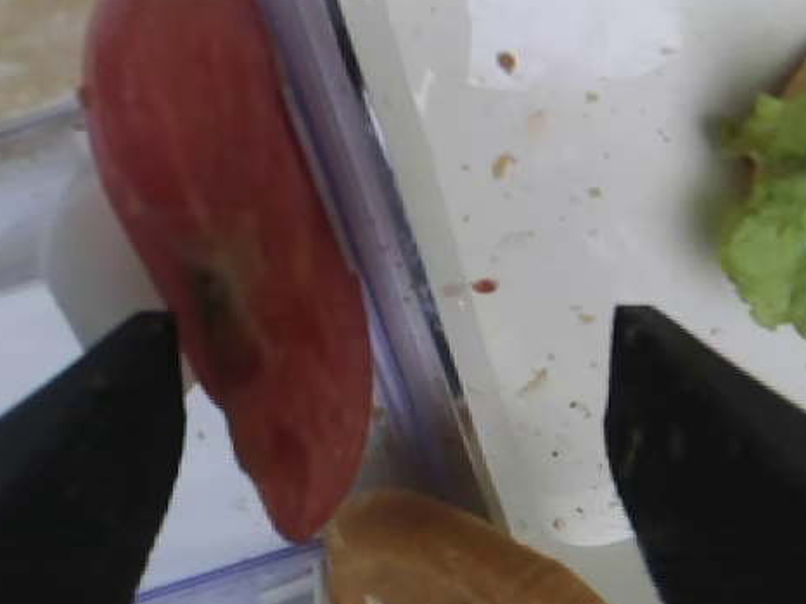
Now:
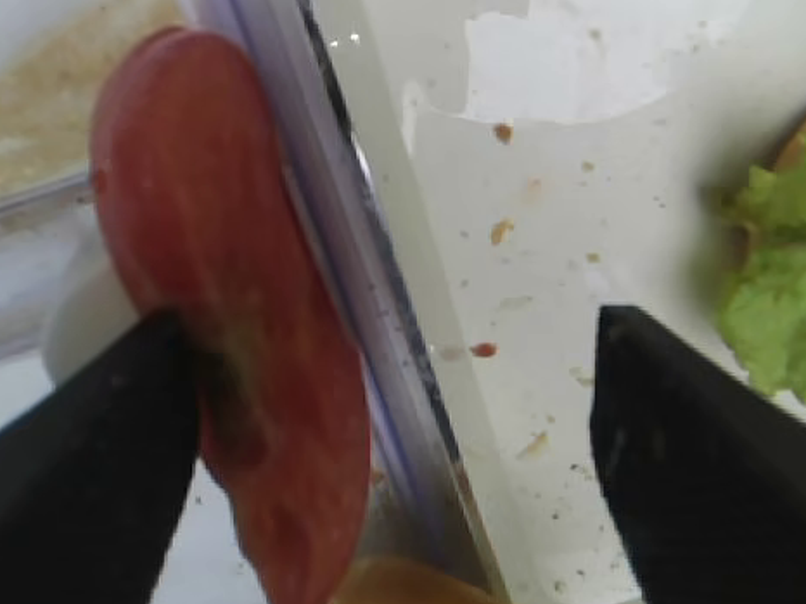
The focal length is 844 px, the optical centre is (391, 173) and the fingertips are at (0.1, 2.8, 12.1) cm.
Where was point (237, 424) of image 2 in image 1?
[231, 341]
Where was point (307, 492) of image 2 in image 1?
[306, 408]
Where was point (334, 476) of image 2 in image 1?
[335, 396]
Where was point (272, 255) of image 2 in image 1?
[271, 169]
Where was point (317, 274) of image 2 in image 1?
[317, 198]
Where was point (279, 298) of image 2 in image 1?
[275, 219]
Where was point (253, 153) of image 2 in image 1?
[248, 70]
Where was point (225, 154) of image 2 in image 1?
[216, 68]
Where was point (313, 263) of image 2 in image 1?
[313, 186]
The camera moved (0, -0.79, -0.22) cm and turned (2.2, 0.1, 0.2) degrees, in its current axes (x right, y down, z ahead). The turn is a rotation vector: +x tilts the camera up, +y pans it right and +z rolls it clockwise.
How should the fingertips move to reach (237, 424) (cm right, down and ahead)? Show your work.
In image 1: (231, 341)
Lens distortion: small
Without the rotation = (231, 341) rotated by (-2.2, -0.1, -0.2) degrees = (229, 376)
Disparity in y = 376 − 424 = -48 px
Pixels from centre = 376 − 173 = 203 px
Depth = (focal length × move down − pixels from centre × move ahead) / disparity = (844 × (-0.79) − 203 × (-0.22)) / (-48) = (-666.76 − (-44.66)) / (-48) = -622.1 / (-48) = 13.0 cm
Right of the camera = (x − centre x) × depth / focal length = (237 − 391) × 13.0 / 844 = -2.4 cm
Down from the camera = (y − centre y) × depth / focal length = (424 − 173) × 13.0 / 844 = 3.9 cm
From the fingertips = (right, down, depth) − fingertips = (-2.4, 3.9, 13.0) − (0.1, 2.8, 12.1) = (-2.5, 1.1, 0.9) cm
If I closed now, would that point be between the fingertips? maybe
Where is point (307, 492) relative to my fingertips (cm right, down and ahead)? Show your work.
In image 1: (306, 408)
Lens distortion: small
Without the rotation = (306, 408) rotated by (-2.2, -0.1, -0.2) degrees = (304, 444)
Disparity in y = 444 − 492 = -48 px
Pixels from centre = 444 − 173 = 271 px
Depth = (focal length × move down − pixels from centre × move ahead) / disparity = (844 × (-0.79) − 271 × (-0.22)) / (-48) = (-666.76 − (-59.62)) / (-48) = -607.14 / (-48) = 12.6 cm
Right of the camera = (x − centre x) × depth / focal length = (307 − 391) × 12.6 / 844 = -1.3 cm
Down from the camera = (y − centre y) × depth / focal length = (492 − 173) × 12.6 / 844 = 4.8 cm
From the fingertips = (right, down, depth) − fingertips = (-1.3, 4.8, 12.6) − (0.1, 2.8, 12.1) = (-1.4, 2.0, 0.5) cm
If I closed now, would that point be between the fingertips? no
